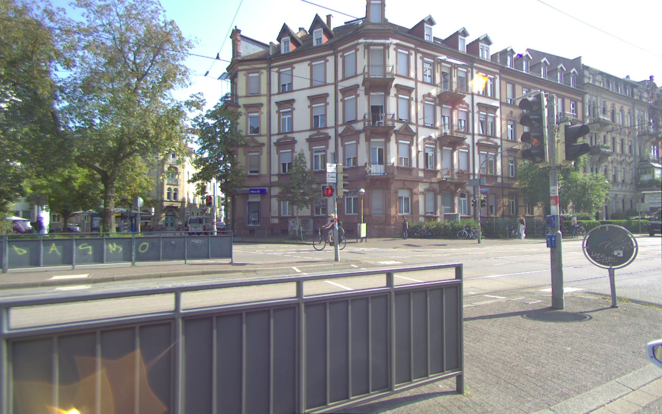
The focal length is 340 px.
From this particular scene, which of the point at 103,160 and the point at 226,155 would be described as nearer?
the point at 103,160

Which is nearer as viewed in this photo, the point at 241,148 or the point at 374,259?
the point at 374,259

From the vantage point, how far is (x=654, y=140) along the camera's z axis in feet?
162

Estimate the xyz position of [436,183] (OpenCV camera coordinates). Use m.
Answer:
(8.92, -2.20, 29.45)

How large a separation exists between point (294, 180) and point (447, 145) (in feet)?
47.4

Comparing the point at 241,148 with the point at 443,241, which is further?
the point at 241,148

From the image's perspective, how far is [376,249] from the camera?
1569cm

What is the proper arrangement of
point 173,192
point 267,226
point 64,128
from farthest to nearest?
point 173,192, point 267,226, point 64,128

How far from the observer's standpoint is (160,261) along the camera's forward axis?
34.9 feet

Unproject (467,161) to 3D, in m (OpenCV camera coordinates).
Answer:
(12.41, -4.26, 31.39)

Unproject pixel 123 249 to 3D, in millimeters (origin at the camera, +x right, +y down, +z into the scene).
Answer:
(-6148, 1131, 9936)

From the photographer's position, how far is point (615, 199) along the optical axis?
4405 centimetres

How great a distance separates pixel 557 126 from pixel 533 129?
1.05 feet

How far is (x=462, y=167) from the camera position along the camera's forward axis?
29.7 meters

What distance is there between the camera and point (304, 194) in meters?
29.9

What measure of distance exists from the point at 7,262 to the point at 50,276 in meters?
2.11

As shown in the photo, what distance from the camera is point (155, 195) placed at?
60.4 meters

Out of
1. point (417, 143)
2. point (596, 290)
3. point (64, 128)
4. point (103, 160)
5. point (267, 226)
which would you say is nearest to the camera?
point (596, 290)

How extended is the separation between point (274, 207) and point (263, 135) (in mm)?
6435

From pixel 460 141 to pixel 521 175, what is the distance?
5781mm

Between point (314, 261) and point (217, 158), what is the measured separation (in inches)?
769

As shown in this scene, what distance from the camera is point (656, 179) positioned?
4374 cm

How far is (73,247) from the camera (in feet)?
30.9
